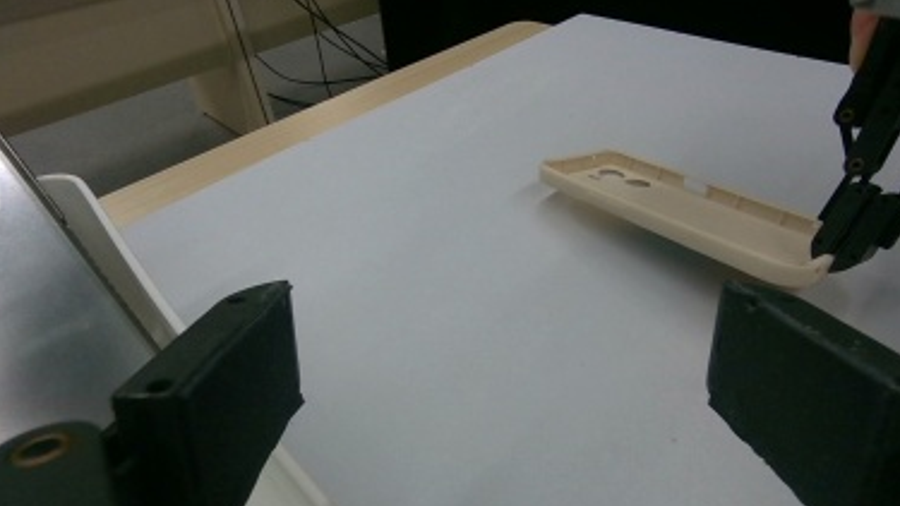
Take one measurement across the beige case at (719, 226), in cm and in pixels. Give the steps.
Actual size ≈ 17.0 cm
Edge pixels: (541, 165), (829, 264)
Apparent size = sqrt((829 - 541)^2 + (264 - 165)^2) = 305 px
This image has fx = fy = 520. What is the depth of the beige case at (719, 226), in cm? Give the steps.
Distance from the camera = focal length * actual size / apparent size = 520 * 17.0 / 305 = 29.0 cm
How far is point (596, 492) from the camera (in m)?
0.203
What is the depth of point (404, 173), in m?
0.388
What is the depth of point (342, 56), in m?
2.127
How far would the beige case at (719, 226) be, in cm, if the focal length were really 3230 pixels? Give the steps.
Distance from the camera = focal length * actual size / apparent size = 3230 * 17.0 / 305 = 180.0 cm
